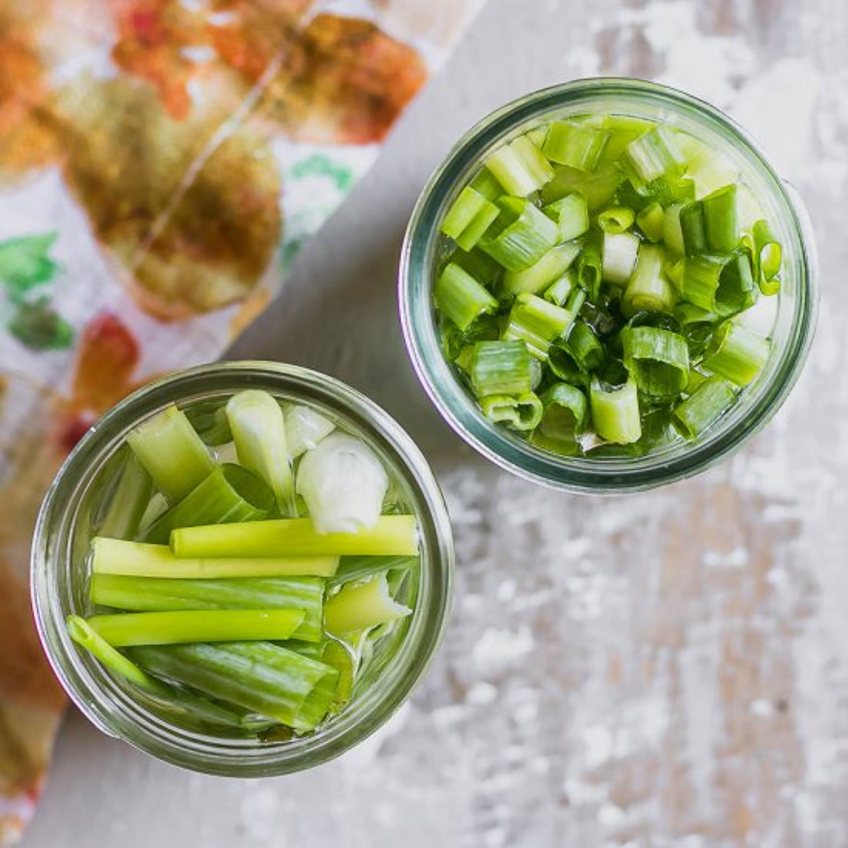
1. How far is the white scallion bulb at x=343, y=484 to the chopped green onion at x=295, y=540 (mm)?
14 millimeters
2. how long is the chopped green onion at x=295, y=540 actually, not in the image
Measure in mm.
46 millimeters
3. Quick one: is the white scallion bulb under 30 millimeters wide?
yes
4. Does the glass jar at x=71, y=572 have a width larger than 40 millimeters?
yes
